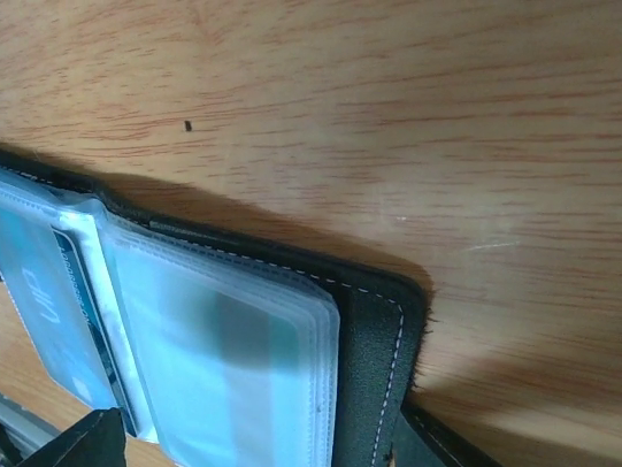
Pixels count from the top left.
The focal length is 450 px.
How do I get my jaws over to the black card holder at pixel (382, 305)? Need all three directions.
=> Right 22 millimetres, up 32 millimetres and back 2 millimetres
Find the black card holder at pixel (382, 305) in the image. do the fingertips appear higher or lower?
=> Lower
